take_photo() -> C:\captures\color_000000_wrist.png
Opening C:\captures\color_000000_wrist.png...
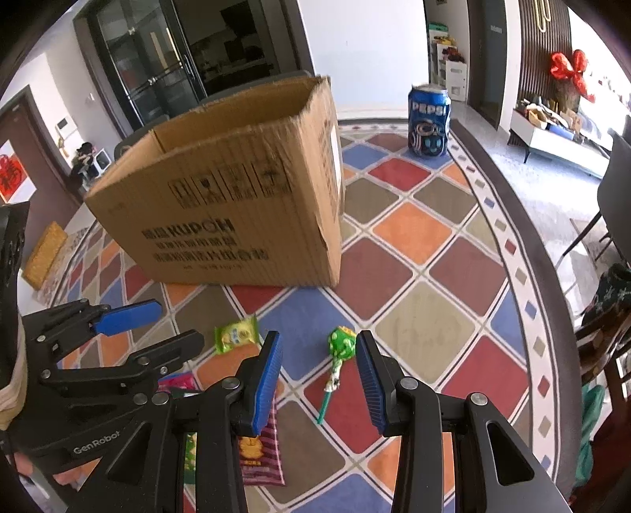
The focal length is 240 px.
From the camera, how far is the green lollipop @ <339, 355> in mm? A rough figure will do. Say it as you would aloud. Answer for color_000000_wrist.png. One hundred sixty-four millimetres.
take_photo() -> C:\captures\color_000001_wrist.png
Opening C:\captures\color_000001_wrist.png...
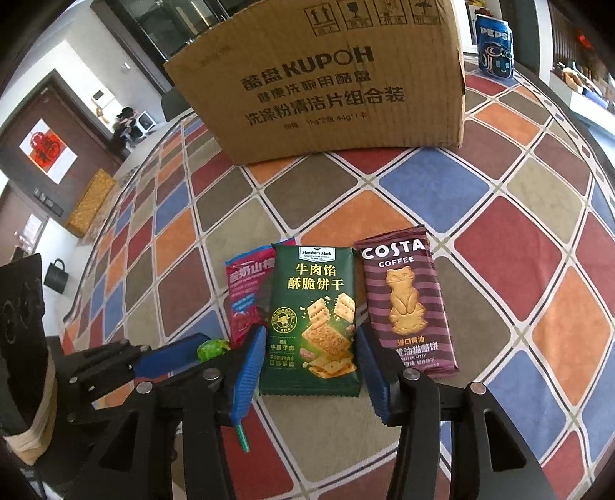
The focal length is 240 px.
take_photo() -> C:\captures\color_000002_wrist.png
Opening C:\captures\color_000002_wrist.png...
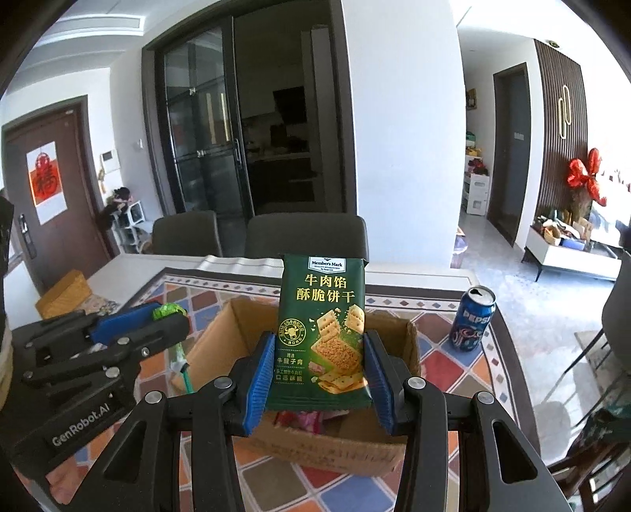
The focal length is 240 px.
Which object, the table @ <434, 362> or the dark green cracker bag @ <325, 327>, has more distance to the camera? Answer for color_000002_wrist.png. The table.
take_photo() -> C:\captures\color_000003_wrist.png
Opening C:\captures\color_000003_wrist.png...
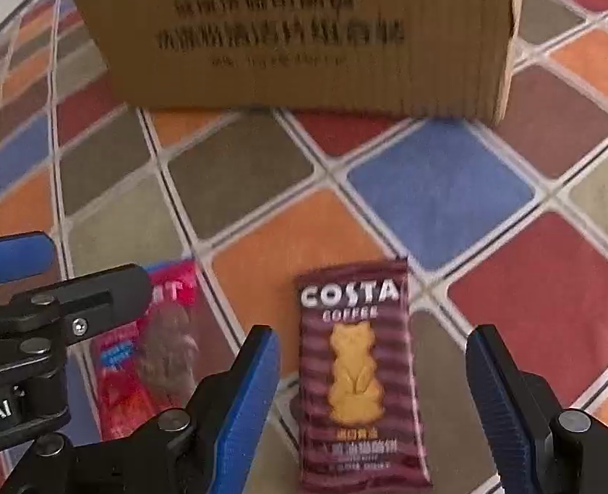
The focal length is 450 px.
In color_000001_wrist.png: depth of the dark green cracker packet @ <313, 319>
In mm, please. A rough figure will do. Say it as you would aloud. One hundred fourteen millimetres.
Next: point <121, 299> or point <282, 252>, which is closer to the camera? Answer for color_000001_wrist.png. Point <282, 252>.
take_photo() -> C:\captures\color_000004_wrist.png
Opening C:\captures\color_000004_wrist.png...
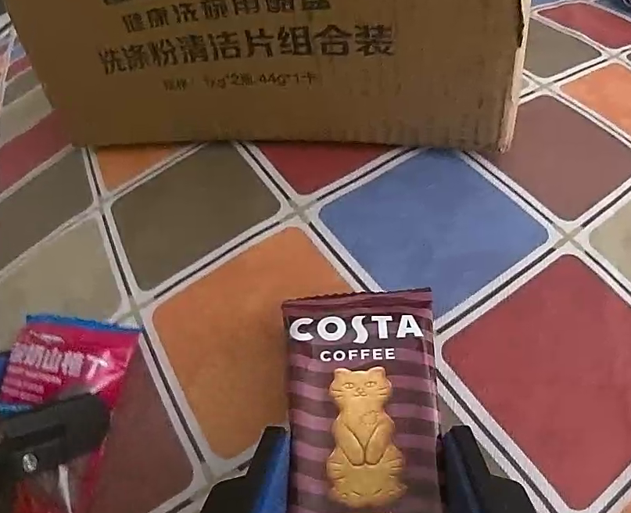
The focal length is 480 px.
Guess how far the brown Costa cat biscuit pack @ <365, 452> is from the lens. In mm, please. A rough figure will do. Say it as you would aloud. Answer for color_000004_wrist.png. One hundred five millimetres.
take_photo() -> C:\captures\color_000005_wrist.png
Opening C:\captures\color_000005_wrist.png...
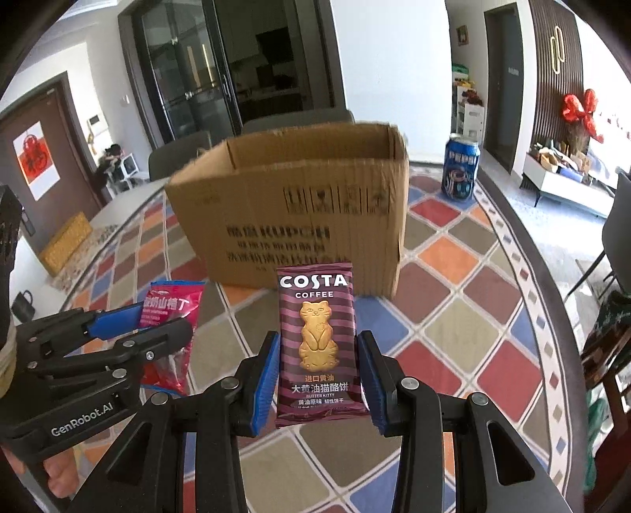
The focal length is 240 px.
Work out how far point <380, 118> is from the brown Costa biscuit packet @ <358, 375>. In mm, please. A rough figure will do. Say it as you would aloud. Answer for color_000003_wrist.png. One hundred thirty-three millimetres.
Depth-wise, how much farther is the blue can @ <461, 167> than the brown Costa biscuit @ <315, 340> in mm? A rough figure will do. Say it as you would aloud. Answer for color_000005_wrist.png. Two hundred five millimetres.
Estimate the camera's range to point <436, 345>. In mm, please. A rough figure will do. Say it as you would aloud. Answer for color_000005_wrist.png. Two hundred seven millimetres.
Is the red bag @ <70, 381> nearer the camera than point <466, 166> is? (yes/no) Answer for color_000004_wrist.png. Yes.
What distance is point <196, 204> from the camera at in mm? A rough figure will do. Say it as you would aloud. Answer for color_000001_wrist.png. Two hundred forty-seven millimetres.
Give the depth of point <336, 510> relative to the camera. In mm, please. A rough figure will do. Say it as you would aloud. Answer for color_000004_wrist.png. Ninety-seven millimetres.
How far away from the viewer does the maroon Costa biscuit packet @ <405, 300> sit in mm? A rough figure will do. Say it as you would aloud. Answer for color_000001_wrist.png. One hundred fourteen millimetres.
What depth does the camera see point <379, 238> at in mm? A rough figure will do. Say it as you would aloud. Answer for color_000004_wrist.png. One hundred seventy-four millimetres.
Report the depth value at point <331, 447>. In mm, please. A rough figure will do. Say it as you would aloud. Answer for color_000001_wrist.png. Ninety-nine millimetres.
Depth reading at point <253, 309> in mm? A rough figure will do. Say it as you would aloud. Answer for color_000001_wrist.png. One hundred thirty-six millimetres.
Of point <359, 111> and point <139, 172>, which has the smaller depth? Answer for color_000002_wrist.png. Point <359, 111>.
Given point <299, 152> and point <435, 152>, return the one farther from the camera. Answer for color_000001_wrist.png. Point <299, 152>.
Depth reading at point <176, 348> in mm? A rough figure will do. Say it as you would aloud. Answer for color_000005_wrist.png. One hundred nineteen millimetres.
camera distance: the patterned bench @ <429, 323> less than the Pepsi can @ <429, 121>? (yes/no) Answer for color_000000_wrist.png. Yes.
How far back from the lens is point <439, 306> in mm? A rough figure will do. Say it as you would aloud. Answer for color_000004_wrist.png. One hundred fifty-two millimetres.
